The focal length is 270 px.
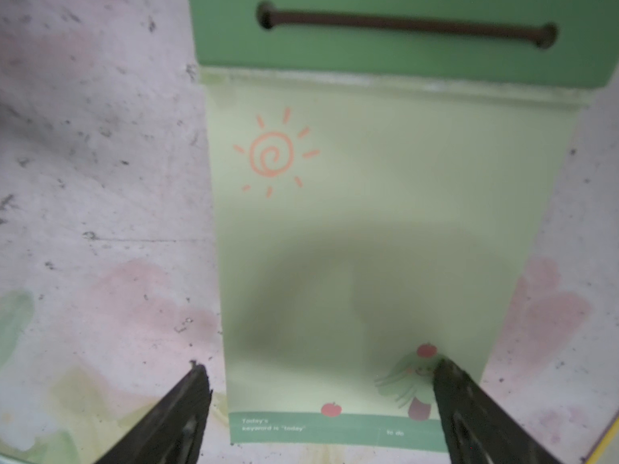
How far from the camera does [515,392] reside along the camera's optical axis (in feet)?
0.363

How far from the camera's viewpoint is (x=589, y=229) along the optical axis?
0.085 m

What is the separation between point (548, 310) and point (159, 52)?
0.150 metres

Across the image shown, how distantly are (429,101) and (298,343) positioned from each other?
0.254 ft

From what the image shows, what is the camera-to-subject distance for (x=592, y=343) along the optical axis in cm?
10.0

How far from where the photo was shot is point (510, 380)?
10.9 cm

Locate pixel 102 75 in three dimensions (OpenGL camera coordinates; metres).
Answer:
(-0.060, 0.042, -0.079)

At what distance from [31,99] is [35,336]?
3.51 inches

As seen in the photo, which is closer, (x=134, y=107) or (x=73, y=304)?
(x=134, y=107)

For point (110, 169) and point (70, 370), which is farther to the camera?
point (70, 370)

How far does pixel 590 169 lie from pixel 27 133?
0.173 metres

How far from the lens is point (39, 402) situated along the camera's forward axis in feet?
0.428

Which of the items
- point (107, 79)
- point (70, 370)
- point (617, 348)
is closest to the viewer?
point (107, 79)

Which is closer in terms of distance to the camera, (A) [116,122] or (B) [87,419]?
(A) [116,122]

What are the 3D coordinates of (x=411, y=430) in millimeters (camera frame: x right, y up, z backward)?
(40, -72, -105)

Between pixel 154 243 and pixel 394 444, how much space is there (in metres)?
0.117

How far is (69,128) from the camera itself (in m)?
0.085

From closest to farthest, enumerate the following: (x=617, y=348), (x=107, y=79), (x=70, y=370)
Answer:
(x=107, y=79), (x=617, y=348), (x=70, y=370)

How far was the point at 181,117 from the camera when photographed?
0.081m

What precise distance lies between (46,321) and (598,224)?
204mm

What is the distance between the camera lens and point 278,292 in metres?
0.085

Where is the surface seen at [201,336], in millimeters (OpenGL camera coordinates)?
(-43, -39, -111)

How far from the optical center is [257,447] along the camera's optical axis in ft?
0.437
